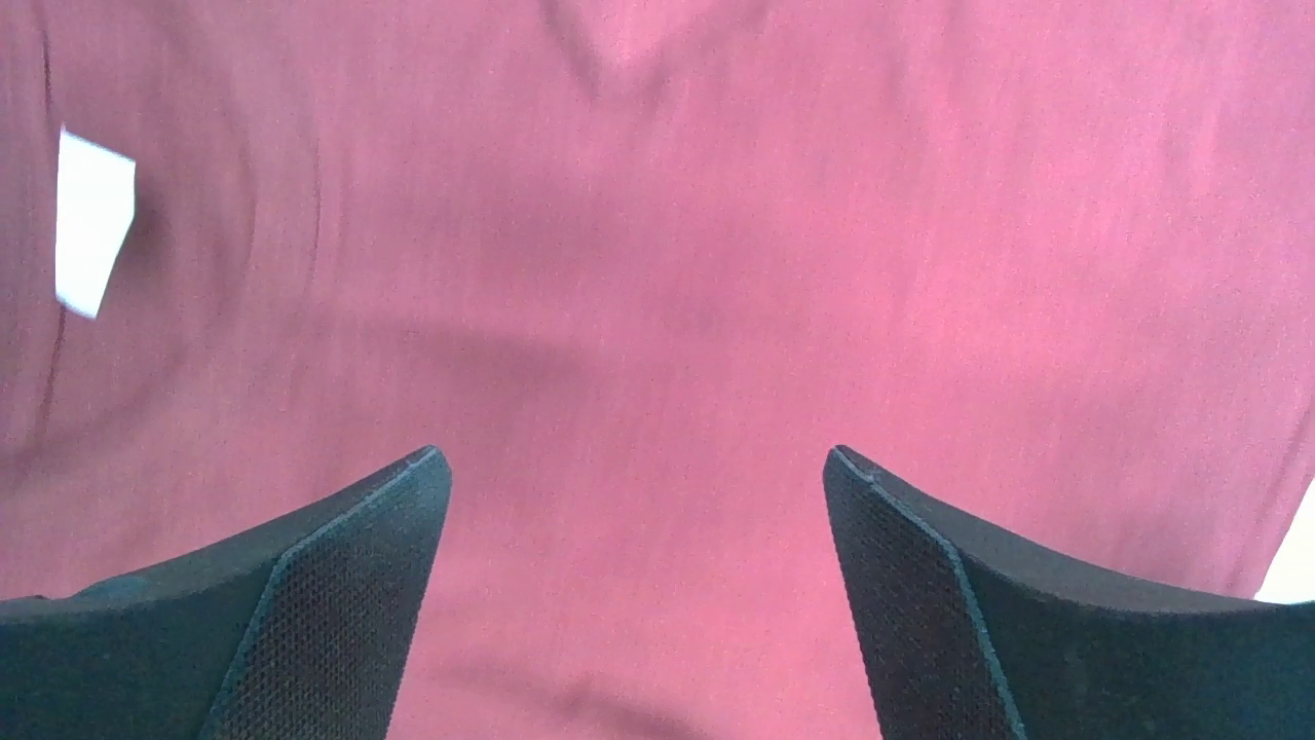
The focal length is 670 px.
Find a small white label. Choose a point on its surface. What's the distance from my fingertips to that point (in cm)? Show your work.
Where the fingertips would meet: pixel (635, 464), depth ~ 14.9 cm
Small white label: pixel (94, 176), depth ~ 18.9 cm
Forward = object depth - fingertip depth = 18.9 - 14.9 = 4.0 cm
Right of the fingertips ~ -15.7 cm
Down from the fingertips ~ -7.7 cm
Straight-line distance = sqrt(forward**2 + right**2 + down**2) = sqrt(4.0**2 + (-15.7)**2 + (-7.7)**2) = 17.9 cm
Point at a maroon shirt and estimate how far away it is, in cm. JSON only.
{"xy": [632, 245], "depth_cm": 23.8}
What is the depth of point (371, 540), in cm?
10.9
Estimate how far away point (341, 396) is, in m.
0.223
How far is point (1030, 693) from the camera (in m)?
0.067
